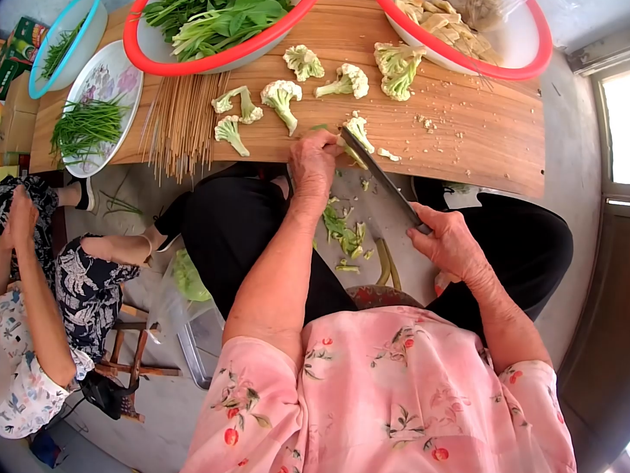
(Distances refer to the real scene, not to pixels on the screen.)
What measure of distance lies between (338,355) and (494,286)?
208mm

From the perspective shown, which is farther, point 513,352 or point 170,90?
point 170,90

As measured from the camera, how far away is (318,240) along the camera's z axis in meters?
0.75

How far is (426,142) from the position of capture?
1.350 ft

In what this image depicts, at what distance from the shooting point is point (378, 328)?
1.022 ft

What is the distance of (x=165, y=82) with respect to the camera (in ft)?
1.40

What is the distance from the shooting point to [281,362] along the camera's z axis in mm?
238

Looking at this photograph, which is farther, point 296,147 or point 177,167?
point 177,167

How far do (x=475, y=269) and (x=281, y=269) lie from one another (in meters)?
0.23

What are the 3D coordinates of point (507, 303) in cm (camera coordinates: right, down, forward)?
(24.6, 8.9, 26.9)

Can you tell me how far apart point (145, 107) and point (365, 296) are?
2.002 ft

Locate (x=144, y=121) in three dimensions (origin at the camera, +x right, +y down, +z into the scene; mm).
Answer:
(-372, -242, 446)

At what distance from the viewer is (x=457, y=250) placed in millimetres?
287

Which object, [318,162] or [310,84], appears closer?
[318,162]

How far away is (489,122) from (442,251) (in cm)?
30.9

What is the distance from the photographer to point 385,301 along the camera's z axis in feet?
1.56

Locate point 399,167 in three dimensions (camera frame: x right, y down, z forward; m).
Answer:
(0.142, -0.117, 0.425)

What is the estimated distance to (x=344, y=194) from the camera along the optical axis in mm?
735

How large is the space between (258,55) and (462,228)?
0.43 m

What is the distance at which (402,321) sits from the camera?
30.4cm

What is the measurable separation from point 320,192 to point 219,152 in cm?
22.1
